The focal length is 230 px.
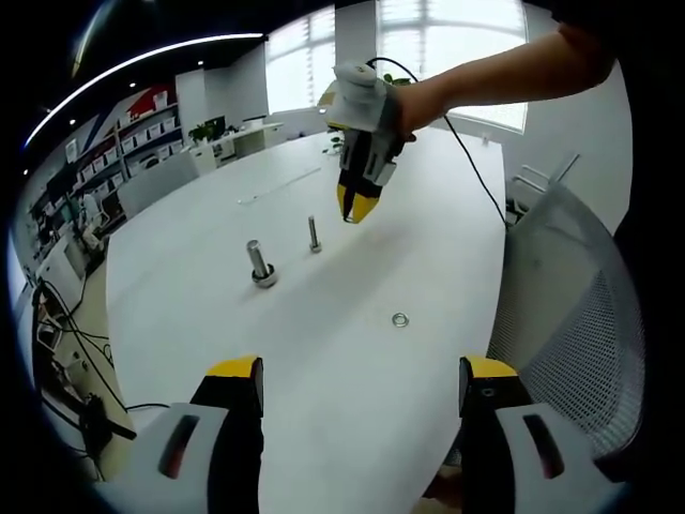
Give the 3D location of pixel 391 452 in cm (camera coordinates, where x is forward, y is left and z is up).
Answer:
(14.2, -3.2, -16.3)

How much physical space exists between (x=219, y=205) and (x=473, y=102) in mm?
612

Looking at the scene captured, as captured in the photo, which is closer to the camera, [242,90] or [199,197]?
[199,197]

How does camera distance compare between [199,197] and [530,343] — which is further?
[199,197]

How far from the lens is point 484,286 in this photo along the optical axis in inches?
11.37

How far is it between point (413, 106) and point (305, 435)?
0.353 meters

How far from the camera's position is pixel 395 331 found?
24.2cm

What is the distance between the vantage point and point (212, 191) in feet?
2.057

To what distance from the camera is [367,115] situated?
0.193 metres

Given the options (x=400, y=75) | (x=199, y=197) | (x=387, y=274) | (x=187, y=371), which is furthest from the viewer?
(x=400, y=75)

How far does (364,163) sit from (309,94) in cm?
374.2

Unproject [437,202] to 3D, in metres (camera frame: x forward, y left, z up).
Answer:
(0.492, -0.196, 0.139)

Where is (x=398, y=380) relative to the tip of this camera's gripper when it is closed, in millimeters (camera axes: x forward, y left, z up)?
(82, -41, -57)

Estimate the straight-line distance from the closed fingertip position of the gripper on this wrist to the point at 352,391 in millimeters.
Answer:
98

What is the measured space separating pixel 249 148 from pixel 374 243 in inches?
120.57

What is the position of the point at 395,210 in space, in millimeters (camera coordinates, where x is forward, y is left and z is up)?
(458, -87, 109)

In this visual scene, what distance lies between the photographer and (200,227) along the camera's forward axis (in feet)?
1.444

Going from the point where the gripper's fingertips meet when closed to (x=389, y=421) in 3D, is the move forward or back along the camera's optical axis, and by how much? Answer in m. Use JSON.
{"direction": "forward", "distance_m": 0.050}

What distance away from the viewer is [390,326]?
0.248 m

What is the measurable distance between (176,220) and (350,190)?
535mm

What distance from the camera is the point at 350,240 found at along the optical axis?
0.378 meters

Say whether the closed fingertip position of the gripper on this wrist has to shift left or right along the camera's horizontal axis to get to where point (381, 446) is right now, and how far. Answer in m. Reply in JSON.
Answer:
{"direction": "right", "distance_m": 0.021}

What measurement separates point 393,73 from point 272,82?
2.200 meters

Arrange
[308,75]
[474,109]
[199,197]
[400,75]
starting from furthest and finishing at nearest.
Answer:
[308,75], [400,75], [474,109], [199,197]

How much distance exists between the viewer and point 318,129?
315.9 cm

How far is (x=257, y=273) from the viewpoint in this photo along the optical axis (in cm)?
28.5

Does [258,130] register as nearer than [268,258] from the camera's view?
No
